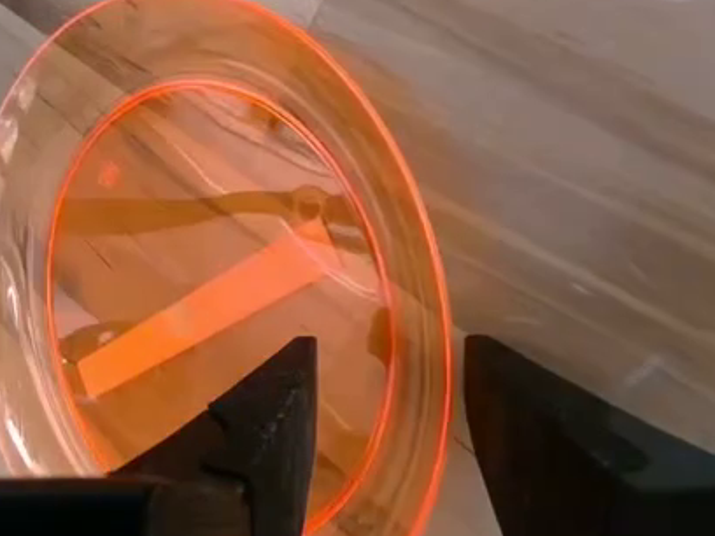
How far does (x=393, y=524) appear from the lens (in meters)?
0.126

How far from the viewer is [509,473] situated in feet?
0.294

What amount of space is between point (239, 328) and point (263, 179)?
3.7 cm

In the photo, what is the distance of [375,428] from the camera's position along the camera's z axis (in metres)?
0.125

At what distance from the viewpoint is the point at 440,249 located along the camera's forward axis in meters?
0.113

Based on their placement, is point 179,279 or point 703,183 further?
point 179,279

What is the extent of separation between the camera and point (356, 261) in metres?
0.123

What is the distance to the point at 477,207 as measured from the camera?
10.9cm

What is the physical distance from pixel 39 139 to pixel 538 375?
16.2cm

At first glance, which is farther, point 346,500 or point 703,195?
point 346,500

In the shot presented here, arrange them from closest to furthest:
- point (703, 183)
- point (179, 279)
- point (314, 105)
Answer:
point (703, 183) < point (314, 105) < point (179, 279)

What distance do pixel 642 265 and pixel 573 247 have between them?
0.011 m

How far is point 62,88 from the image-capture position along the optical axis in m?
0.164

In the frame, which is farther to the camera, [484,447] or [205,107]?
[205,107]

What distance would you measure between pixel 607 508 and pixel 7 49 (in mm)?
202

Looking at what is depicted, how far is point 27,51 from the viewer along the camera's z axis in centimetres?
17.0

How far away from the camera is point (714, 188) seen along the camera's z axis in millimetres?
90

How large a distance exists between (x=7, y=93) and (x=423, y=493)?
0.173 meters

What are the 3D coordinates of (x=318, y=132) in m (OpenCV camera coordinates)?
(-0.009, -0.030, 0.124)

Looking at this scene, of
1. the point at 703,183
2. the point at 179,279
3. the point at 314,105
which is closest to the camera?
the point at 703,183

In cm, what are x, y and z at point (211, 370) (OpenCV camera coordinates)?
(-3.8, 2.6, 14.7)

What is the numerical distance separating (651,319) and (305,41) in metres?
0.088

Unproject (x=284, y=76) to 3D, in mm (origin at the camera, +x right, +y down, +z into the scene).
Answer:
(-16, -43, 126)
